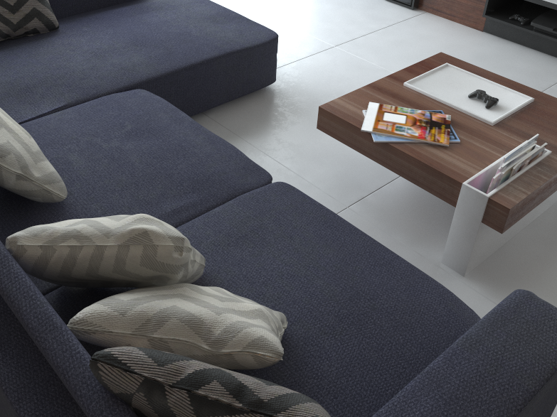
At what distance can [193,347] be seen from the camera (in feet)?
3.90

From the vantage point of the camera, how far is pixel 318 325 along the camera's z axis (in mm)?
1570

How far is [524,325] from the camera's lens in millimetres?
1374

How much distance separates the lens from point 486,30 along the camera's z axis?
3.89 meters

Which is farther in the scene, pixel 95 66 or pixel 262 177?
pixel 95 66

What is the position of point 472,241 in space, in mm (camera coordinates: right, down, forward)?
(633, 106, 2110)

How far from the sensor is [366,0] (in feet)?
14.0

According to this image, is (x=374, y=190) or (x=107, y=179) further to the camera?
(x=374, y=190)

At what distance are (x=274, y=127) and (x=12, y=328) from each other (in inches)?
69.0

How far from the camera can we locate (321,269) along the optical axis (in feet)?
5.67

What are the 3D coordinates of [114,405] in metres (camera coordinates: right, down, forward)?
(-0.27, 0.32, 1.05)

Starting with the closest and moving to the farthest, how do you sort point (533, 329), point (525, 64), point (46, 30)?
point (533, 329) < point (46, 30) < point (525, 64)

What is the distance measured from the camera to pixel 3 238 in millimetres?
1770

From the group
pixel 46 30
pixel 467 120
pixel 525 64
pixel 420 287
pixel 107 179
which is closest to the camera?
pixel 420 287

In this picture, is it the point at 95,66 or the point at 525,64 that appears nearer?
the point at 95,66

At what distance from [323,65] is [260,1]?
3.32ft

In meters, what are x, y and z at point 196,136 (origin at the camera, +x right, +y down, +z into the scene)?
(-0.30, -0.26, 2.24)

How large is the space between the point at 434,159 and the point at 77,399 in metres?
1.46

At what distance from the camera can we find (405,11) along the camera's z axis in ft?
13.6

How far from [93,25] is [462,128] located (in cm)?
178

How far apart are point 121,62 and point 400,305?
1641 mm

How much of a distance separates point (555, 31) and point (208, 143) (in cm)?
236

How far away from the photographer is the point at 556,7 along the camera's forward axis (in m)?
3.47
